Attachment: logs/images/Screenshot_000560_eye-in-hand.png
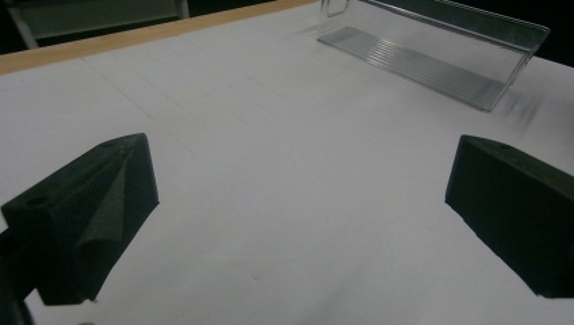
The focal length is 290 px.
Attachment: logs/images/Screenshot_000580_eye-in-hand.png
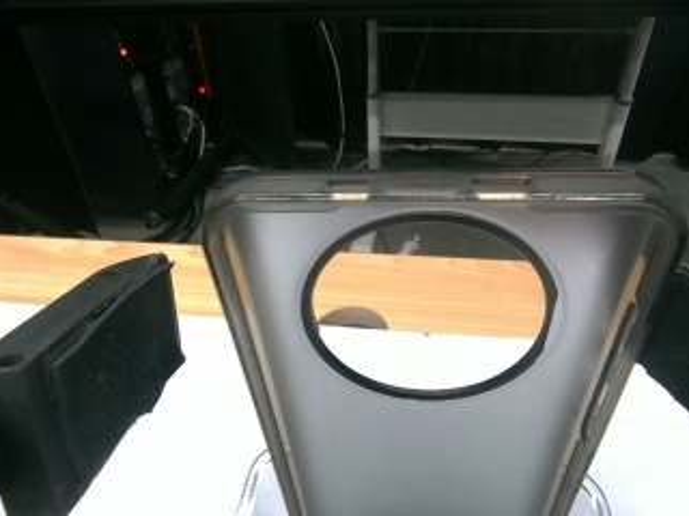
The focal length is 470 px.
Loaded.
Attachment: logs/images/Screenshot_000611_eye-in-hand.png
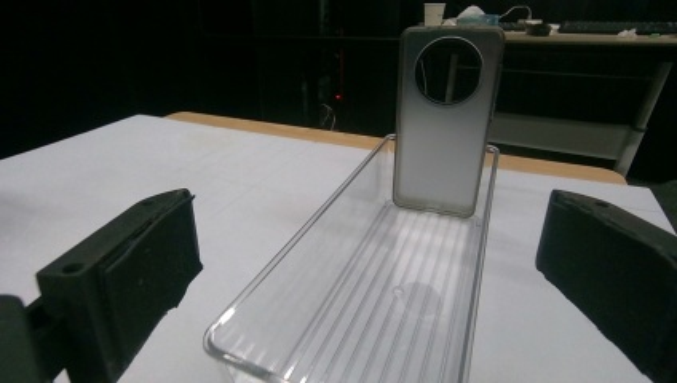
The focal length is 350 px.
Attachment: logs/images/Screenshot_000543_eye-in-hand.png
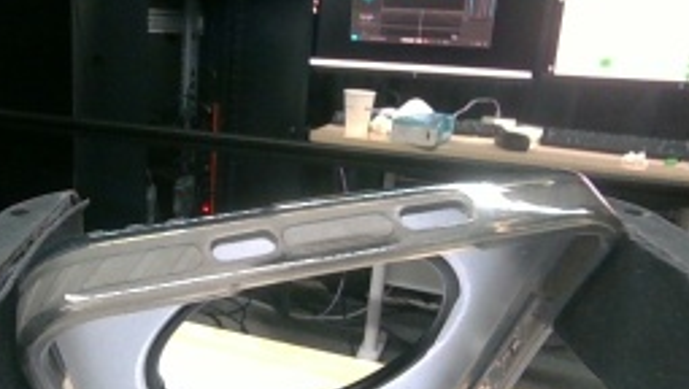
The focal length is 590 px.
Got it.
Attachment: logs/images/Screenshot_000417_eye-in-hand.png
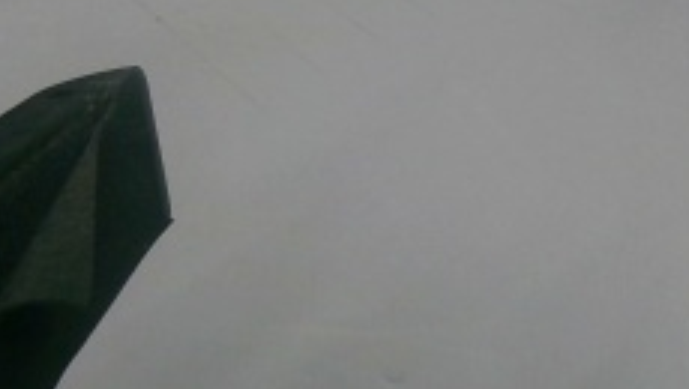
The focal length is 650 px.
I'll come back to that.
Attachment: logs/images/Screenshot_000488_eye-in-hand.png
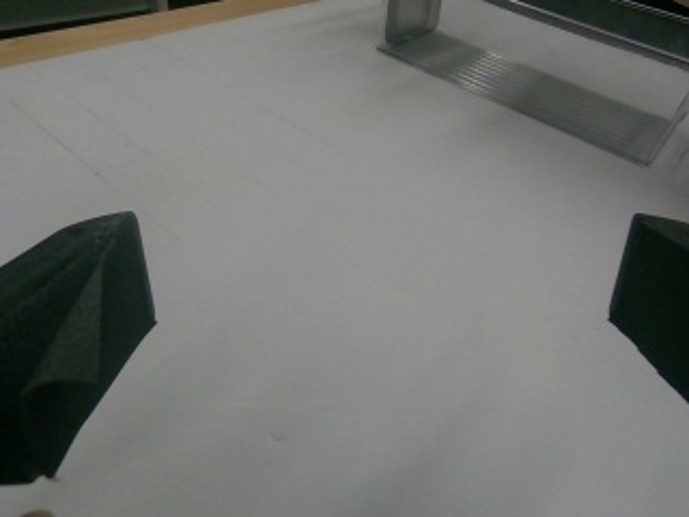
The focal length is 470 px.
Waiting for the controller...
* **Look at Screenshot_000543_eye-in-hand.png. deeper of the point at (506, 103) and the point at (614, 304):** The point at (506, 103).
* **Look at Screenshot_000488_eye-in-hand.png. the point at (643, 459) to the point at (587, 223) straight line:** 7.3 inches.
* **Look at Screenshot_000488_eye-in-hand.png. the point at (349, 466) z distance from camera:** 8.4 inches.
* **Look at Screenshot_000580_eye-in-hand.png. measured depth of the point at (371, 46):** 55.5 inches.
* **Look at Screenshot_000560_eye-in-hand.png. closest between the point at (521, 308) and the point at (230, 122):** The point at (521, 308).
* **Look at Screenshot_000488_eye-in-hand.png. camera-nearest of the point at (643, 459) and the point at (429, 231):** The point at (643, 459).
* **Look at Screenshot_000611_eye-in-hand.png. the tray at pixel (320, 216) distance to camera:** 8.6 inches.
